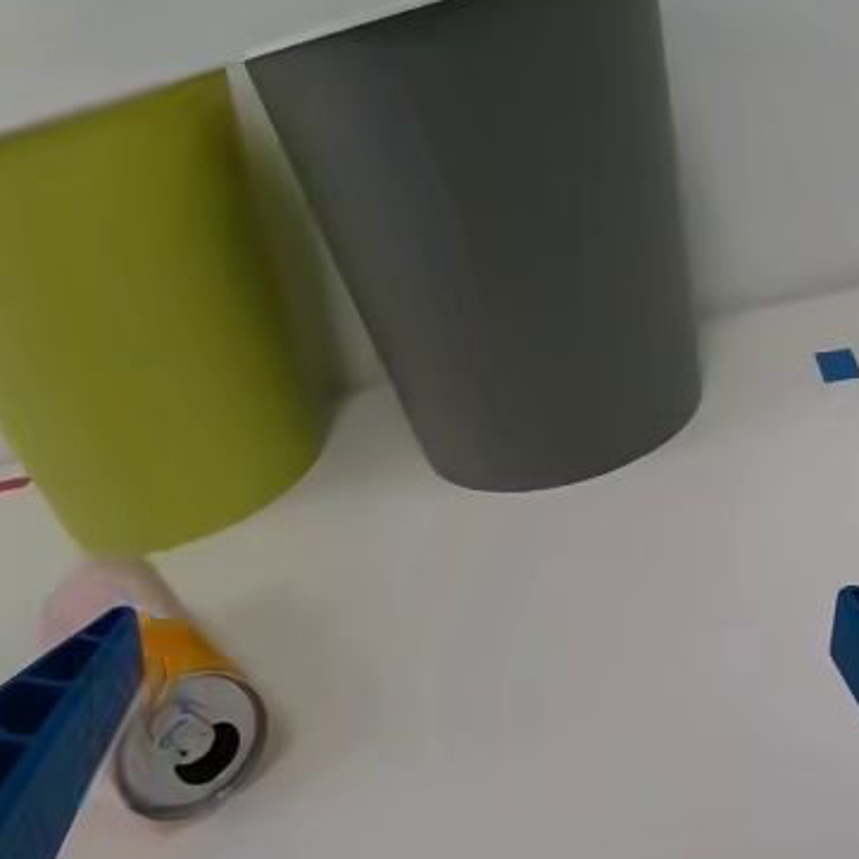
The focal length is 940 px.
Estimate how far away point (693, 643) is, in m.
0.325
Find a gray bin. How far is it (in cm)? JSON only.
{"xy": [505, 212], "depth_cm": 39.2}
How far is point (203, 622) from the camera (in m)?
0.427
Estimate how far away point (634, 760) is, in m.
0.285
